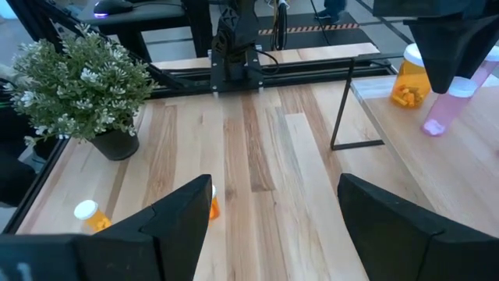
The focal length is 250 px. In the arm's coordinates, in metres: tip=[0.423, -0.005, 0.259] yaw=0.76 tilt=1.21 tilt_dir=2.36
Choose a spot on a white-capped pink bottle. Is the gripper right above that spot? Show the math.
White-capped pink bottle: pixel (447, 109)
Where the gripper would land: below the picture
Error right in the picture: about 0.182 m
Error up in the picture: about 0.143 m
Picture right, in the arm's axes = (cos(yaw), sin(yaw)) = (cos(0.76), sin(0.76)) = (0.725, 0.689)
Picture up, in the arm's axes = (-sin(yaw), cos(yaw)) = (-0.689, 0.725)
Move = error right * picture right + error up * picture up = 0.182 * (0.725, 0.689) + 0.143 * (-0.689, 0.725) = (0.033, 0.229) m
Goal = tip + move = (0.423, -0.005) + (0.033, 0.229) = (0.456, 0.224) m
Distance to move = sqrt(0.033^2 + 0.229^2) = 0.231 m
Lined up (within 0.02 m)? 0.231 >= 0.02, so no
